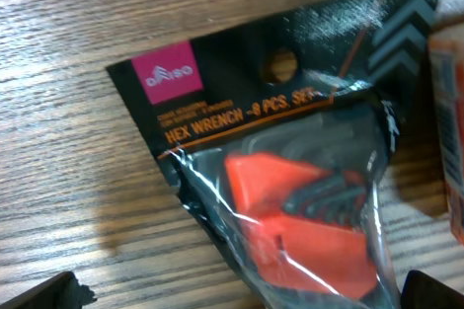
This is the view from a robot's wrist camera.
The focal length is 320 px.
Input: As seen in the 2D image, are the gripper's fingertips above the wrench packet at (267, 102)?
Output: No.
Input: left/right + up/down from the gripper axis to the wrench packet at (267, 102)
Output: Right 0.8 centimetres, then up 5.1 centimetres.
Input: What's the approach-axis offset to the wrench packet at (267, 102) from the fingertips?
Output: 2.0 centimetres.
